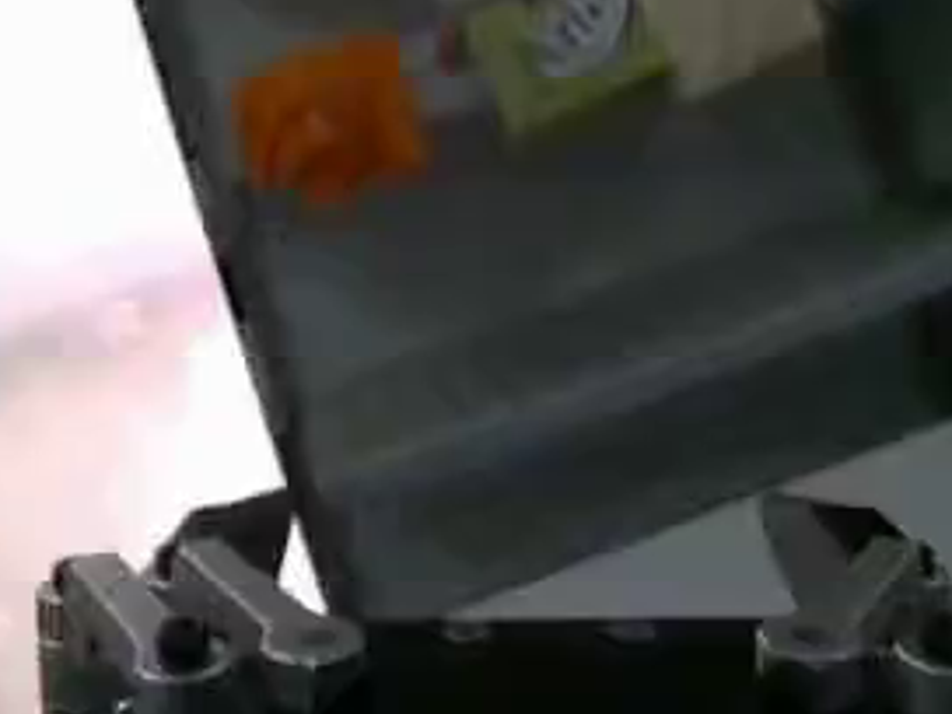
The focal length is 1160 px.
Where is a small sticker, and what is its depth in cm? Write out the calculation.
Pixel: (582, 19)
Endpoints: (537, 26), (628, 26)
Size in pixels = 628 - 537 = 91 px
Actual size ≈ 9.7 cm
Depth = focal length × actual size / size in pixels = 1160 × 9.7 / 91 = 123.6 cm
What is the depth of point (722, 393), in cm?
163.1
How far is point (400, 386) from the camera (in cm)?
143.9
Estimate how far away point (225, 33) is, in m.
1.529
